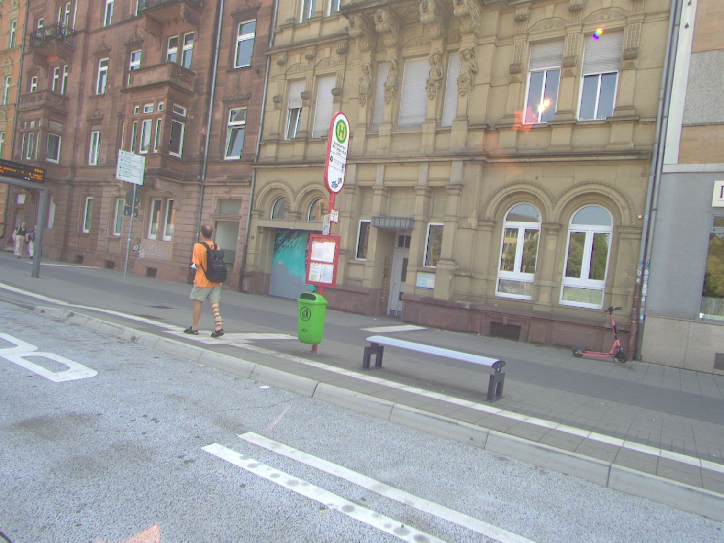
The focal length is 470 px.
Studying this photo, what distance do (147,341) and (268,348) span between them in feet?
5.73

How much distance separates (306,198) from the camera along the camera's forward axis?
17323 mm

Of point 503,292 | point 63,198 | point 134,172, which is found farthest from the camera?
point 63,198

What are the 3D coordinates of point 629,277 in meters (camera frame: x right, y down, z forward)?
(6.48, 0.13, 11.14)

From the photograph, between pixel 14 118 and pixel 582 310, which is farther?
pixel 14 118

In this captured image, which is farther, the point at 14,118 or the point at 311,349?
the point at 14,118

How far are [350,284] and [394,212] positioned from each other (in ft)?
8.67

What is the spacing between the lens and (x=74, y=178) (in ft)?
87.0

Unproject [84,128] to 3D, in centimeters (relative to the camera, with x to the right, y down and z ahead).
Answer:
(-1486, -738, 2637)

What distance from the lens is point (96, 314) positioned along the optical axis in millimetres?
8655

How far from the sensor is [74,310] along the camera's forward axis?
29.3ft

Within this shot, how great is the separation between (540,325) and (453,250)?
3.06 m

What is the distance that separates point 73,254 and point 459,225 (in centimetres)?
2218

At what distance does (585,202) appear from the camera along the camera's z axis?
39.6ft

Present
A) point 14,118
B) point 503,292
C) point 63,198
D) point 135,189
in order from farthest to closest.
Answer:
point 14,118, point 63,198, point 135,189, point 503,292

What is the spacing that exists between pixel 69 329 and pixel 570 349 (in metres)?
10.7

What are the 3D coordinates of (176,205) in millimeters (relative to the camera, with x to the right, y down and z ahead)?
(-7884, -2706, 20621)

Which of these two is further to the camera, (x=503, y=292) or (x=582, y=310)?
(x=503, y=292)

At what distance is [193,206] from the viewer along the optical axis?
66.5ft

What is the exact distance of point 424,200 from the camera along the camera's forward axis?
1400 centimetres

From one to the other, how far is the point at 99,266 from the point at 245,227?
34.4 ft

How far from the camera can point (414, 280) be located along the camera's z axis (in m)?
14.0

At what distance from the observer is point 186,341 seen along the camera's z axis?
6833 millimetres
